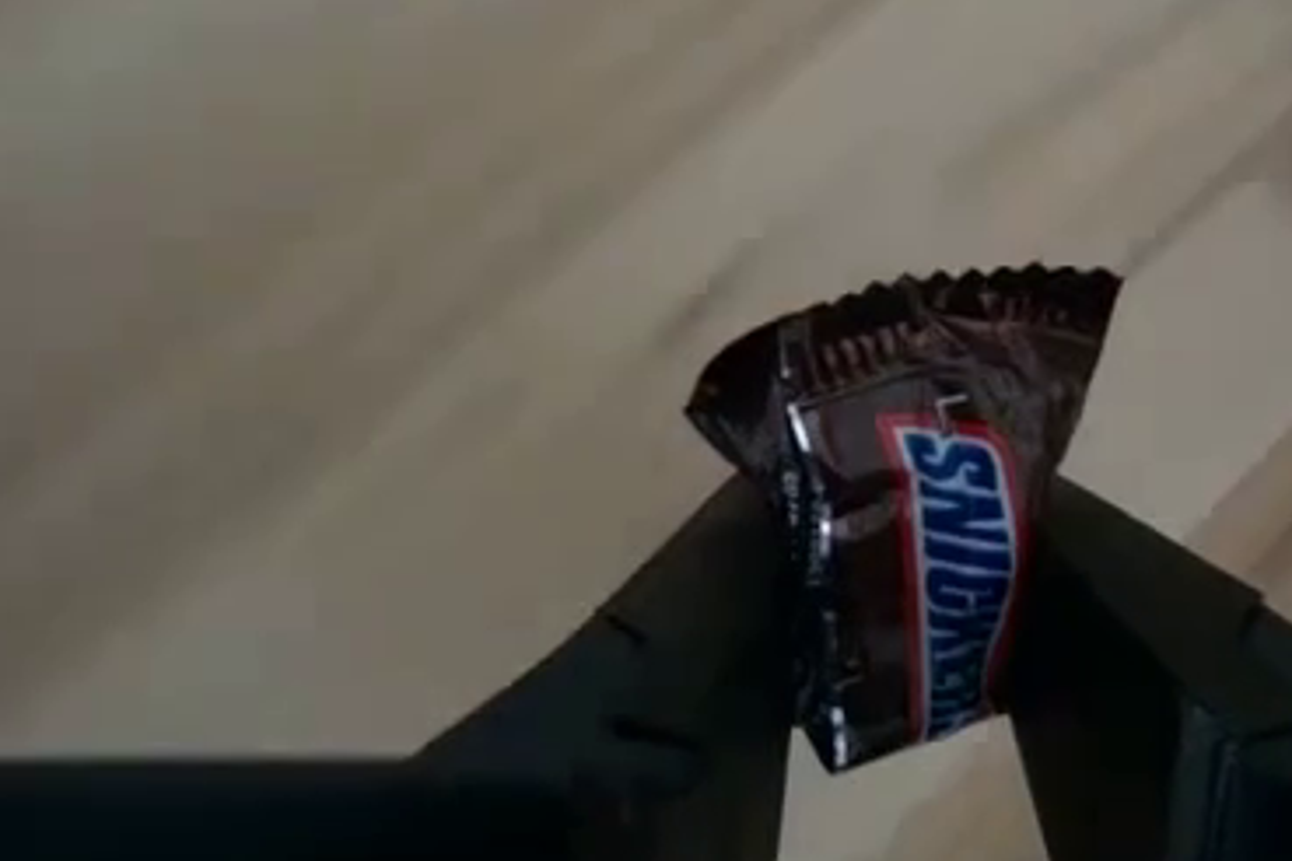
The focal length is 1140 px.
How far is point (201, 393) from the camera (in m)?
0.180
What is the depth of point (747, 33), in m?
0.199
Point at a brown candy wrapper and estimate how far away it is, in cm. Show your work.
Pixel: (891, 407)
Edge pixels: (881, 286), (1010, 644)
Size in the image = sqrt((1010 - 881)^2 + (644 - 286)^2) = 381 px
Real size ≈ 3.0 cm
Distance from the camera = focal length * real size / size in the image = 1140 * 3.0 / 381 = 9.0 cm
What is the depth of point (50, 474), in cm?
17.5
